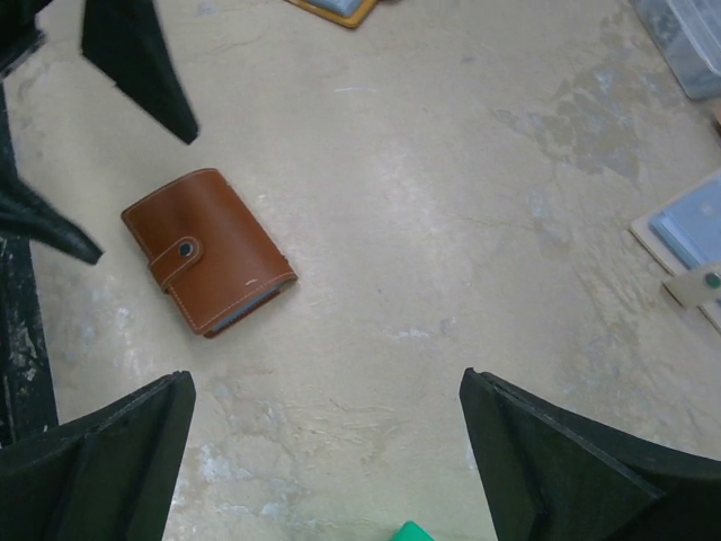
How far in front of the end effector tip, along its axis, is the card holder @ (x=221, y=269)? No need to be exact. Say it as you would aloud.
Fifteen centimetres
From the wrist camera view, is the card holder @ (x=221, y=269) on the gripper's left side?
Yes
